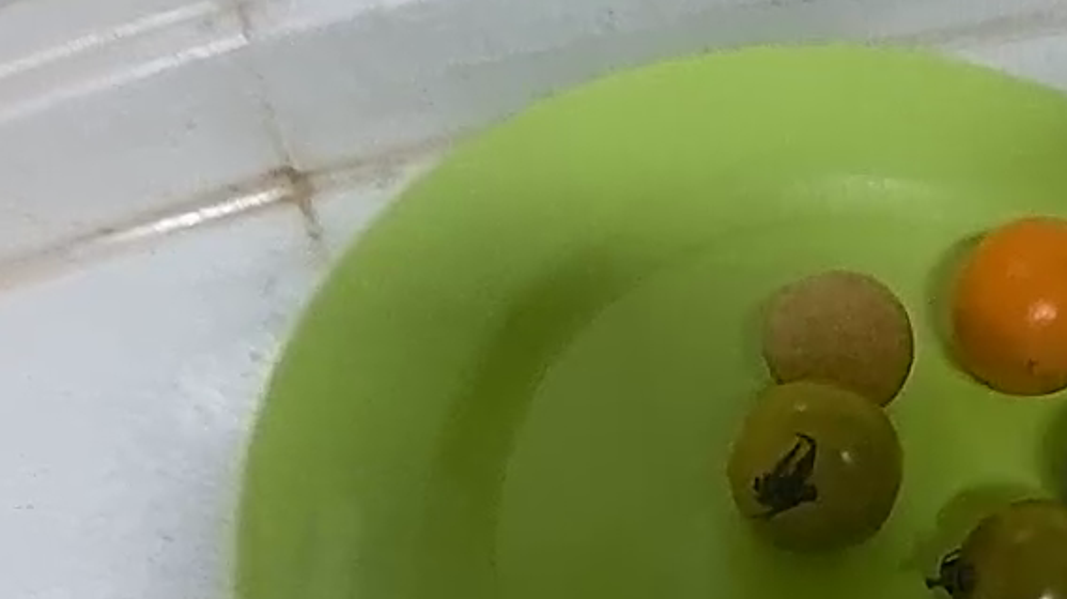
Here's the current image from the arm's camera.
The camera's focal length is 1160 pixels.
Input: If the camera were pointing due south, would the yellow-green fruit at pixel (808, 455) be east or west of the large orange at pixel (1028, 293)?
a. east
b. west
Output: a.
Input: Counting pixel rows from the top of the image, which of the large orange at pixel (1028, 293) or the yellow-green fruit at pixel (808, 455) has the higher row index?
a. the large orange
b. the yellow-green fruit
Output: b.
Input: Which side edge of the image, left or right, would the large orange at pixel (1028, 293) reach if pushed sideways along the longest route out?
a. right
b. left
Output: b.
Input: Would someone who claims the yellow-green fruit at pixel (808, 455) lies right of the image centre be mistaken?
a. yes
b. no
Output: b.
